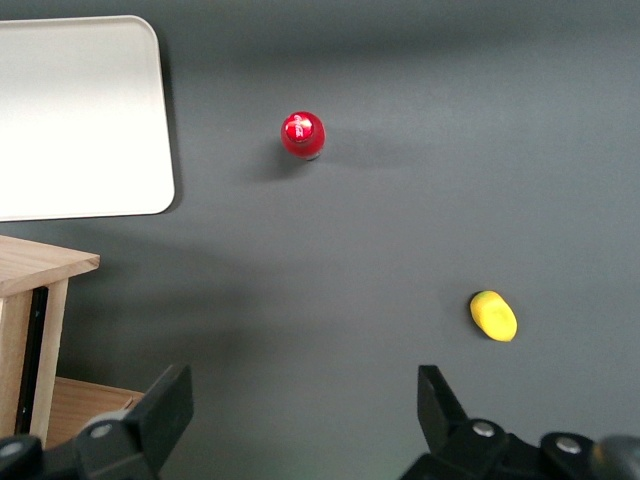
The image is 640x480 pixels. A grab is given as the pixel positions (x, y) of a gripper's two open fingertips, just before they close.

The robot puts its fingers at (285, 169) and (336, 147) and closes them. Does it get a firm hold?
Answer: No

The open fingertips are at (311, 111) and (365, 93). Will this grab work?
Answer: No

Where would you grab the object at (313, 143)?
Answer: [[276, 144], [329, 124]]

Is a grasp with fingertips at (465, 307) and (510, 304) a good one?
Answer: Yes

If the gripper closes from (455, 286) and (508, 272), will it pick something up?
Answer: No

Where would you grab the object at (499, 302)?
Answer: [[470, 327], [507, 298]]

